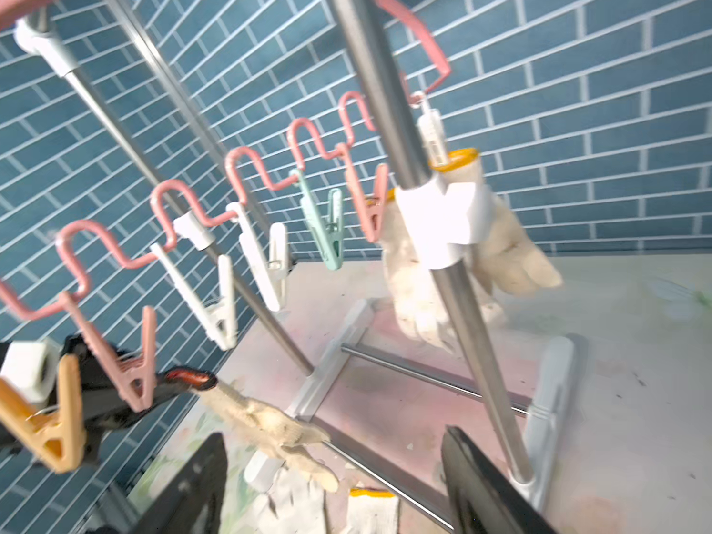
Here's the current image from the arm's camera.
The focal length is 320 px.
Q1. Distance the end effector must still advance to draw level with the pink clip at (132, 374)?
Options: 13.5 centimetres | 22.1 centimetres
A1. 13.5 centimetres

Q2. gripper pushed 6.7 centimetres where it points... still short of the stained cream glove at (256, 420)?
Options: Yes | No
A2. Yes

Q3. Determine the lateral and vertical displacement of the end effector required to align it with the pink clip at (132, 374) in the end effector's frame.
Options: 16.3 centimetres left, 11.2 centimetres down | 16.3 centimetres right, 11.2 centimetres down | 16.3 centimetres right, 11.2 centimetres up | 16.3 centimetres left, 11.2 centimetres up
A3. 16.3 centimetres left, 11.2 centimetres down

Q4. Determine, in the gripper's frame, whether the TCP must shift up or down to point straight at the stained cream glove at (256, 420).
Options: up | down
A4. down

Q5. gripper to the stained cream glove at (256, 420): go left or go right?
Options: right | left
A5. left

